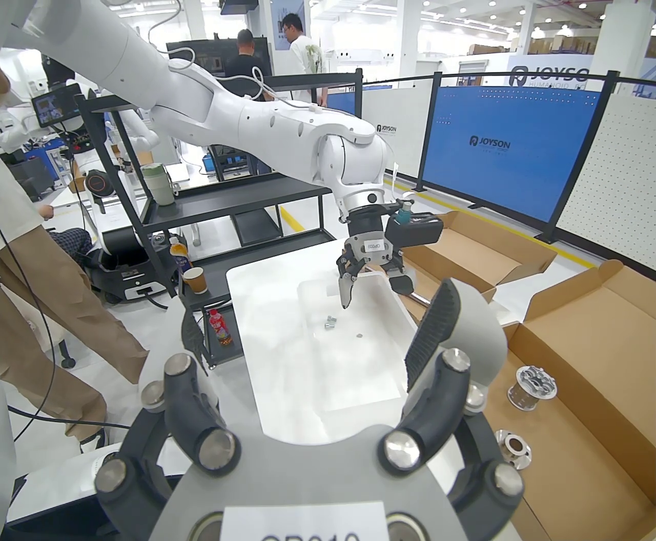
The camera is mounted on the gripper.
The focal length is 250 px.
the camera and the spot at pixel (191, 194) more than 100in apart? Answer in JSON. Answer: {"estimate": false}
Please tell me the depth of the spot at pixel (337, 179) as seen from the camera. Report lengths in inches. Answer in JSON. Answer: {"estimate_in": 14.9}
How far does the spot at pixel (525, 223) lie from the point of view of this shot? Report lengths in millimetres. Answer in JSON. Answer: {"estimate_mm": 1993}
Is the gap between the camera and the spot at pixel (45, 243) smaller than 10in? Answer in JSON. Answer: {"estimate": false}
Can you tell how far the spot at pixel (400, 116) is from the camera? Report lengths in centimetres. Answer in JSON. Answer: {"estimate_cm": 290.0}
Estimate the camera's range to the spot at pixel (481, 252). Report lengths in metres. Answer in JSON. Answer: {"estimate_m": 0.663}
